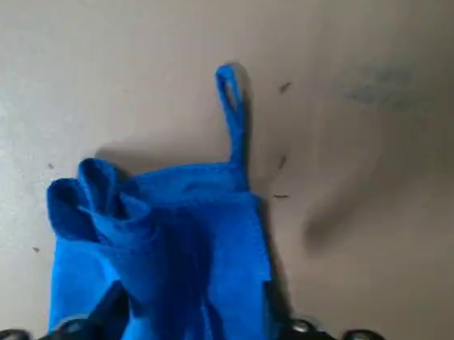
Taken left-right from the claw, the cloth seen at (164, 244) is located 1.6 cm left.
